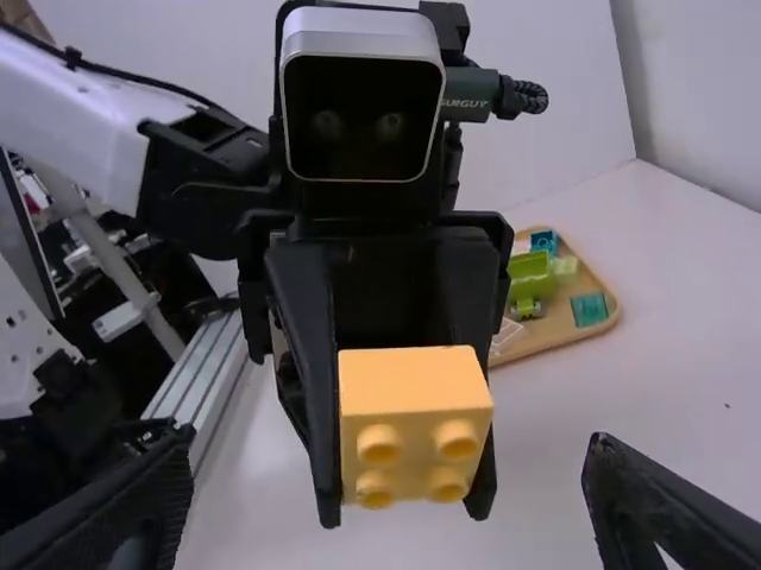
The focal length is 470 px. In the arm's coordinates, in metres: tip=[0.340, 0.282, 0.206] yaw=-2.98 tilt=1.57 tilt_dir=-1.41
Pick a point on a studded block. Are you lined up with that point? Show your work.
Studded block: pixel (415, 422)
Spot straight below the gripper: (385, 461)
Error right in the image ≈ 0.008 m
Error up in the image ≈ 0.004 m
Image right, in the arm's axes = (cos(yaw), sin(yaw)) = (cos(-2.98), sin(-2.98)) = (-0.987, -0.161)
Image up, in the arm's axes = (-sin(yaw), cos(yaw)) = (0.161, -0.987)
Move = error right × image right + error up × image up = 0.008 × (-0.987, -0.161) + 0.004 × (0.161, -0.987) = (-0.007, -0.005) m
Target = tip + move = (0.340, 0.282) + (-0.007, -0.005) = (0.333, 0.277) m
Distance to move = √((-0.007)² + (-0.005)²) = 0.009 m
Lined up (within 0.02 m)? 0.009 < 0.02, so yes
